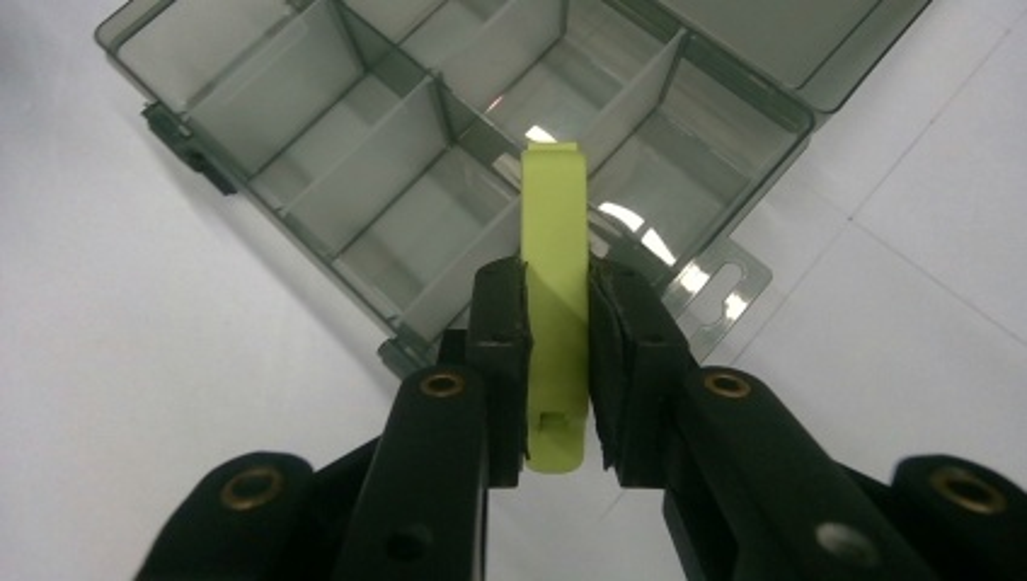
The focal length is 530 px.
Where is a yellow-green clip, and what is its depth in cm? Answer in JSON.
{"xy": [553, 301], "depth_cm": 8.9}
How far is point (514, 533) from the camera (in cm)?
16.7
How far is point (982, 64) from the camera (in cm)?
19.9
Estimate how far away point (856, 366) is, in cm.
17.5
